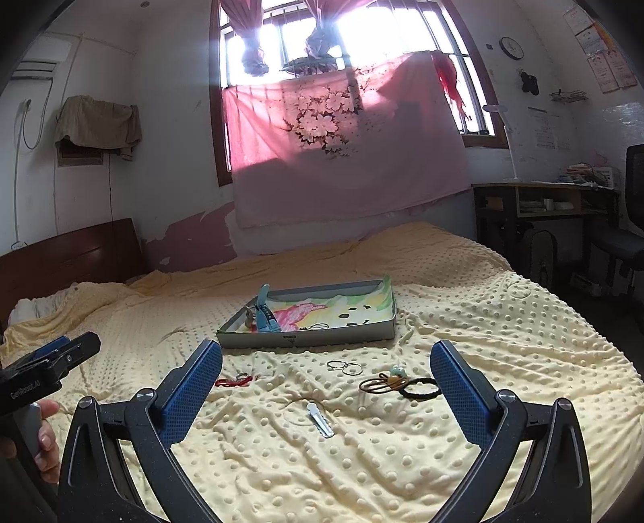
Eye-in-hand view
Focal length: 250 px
What depth would a depth sensor at the camera report for the point at (349, 59)? [centimetres] No need to be exact. Say it as you would aloud.
Answer:
one hundred five centimetres
What depth would a depth sensor at the camera report for the point at (448, 385)? [centimetres] No need to be exact. Say it as you would aloud.
Answer:
eight centimetres
What depth would a depth sensor at the camera report for the point at (264, 441)? [centimetres] No need to be exact. Say it as you would aloud.
Answer:
twenty-two centimetres
What depth would a depth sensor at the camera report for the point at (299, 259)? [centimetres] No need to be exact. Say it as you would aloud.
Answer:
one hundred twenty-seven centimetres
What depth would a depth sensor at the camera report for the point at (278, 235)? [centimetres] No need to be exact. Say it as you would aloud.
Answer:
one hundred thirty-nine centimetres
What depth would a depth sensor at the camera report for the point at (337, 445)? [centimetres] No need to be exact. Say it as you would aloud.
Answer:
twenty-one centimetres
